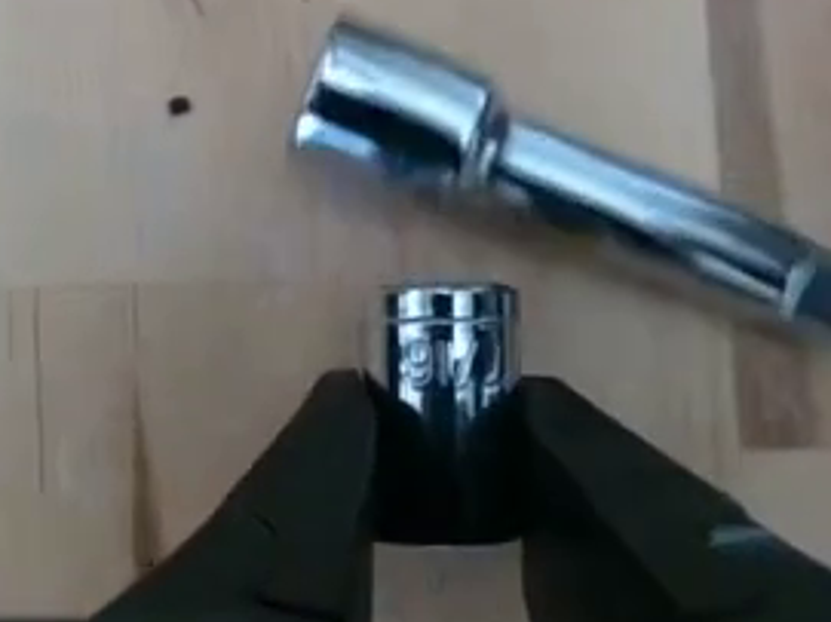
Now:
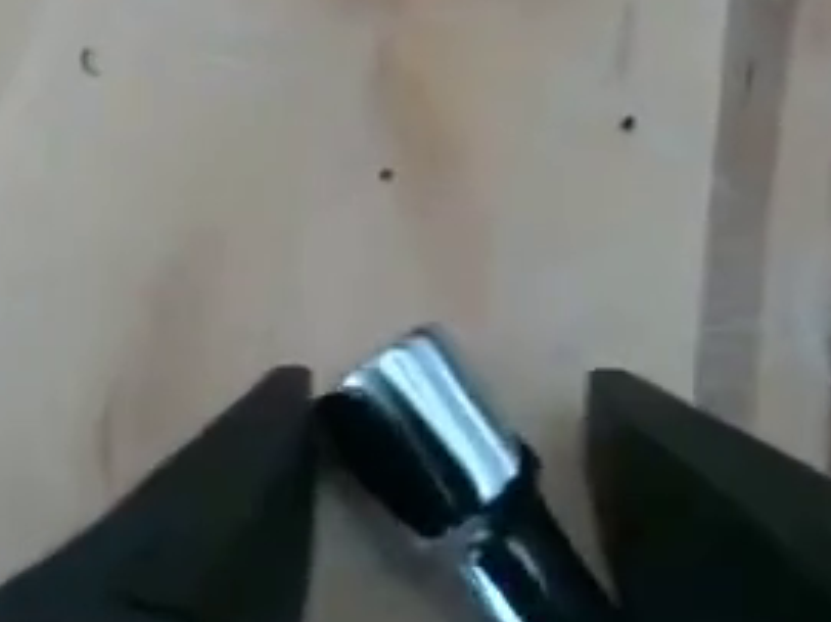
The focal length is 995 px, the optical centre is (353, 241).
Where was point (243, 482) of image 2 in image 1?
on the gripper
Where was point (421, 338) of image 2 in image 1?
moved
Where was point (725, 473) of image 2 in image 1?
on the gripper
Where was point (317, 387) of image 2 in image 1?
on the gripper
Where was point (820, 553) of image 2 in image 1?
on the gripper
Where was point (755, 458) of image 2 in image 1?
on the gripper
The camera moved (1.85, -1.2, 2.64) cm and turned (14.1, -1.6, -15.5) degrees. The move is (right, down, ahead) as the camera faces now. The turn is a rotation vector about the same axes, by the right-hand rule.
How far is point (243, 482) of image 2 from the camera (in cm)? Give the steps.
Same point in image 1: it moves with the camera, so can't triangulate
Estimated depth ≈ 7.8 cm
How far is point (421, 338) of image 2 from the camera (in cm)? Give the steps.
Same point in image 1: it moved, so can't triangulate
Estimated depth ≈ 9.4 cm
